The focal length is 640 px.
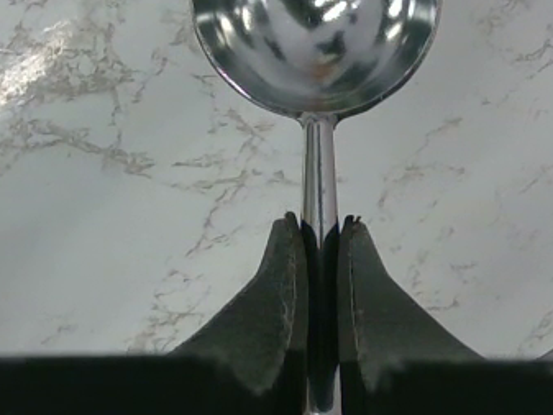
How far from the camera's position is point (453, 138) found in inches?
13.69

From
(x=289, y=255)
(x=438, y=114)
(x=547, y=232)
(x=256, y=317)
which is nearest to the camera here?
(x=256, y=317)

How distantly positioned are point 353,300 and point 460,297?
12.83 inches

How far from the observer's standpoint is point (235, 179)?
336mm

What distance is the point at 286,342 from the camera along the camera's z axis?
8.3 cm

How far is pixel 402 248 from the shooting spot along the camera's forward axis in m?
0.377

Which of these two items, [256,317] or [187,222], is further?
[187,222]

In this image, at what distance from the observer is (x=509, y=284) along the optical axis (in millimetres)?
406

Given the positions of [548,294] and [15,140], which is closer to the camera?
[15,140]

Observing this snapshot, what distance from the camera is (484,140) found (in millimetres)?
352

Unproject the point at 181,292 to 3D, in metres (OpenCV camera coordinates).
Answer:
(-0.051, 0.046, 0.363)

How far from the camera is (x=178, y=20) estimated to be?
0.959ft

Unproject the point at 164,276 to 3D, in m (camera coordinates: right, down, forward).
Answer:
(-0.059, 0.036, 0.356)

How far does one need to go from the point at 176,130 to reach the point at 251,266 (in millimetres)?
91

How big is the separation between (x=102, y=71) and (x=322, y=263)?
0.207 meters

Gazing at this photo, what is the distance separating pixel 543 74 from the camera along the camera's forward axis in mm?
338

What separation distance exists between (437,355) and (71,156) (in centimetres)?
26.9

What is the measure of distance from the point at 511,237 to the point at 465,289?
44mm

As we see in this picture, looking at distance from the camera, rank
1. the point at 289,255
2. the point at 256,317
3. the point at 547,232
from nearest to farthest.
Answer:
1. the point at 256,317
2. the point at 289,255
3. the point at 547,232

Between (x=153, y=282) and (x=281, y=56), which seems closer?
(x=281, y=56)

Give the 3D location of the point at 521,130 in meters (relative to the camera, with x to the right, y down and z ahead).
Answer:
(0.139, -0.044, 0.353)

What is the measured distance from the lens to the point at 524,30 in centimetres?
32.4

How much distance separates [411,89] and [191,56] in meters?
0.114
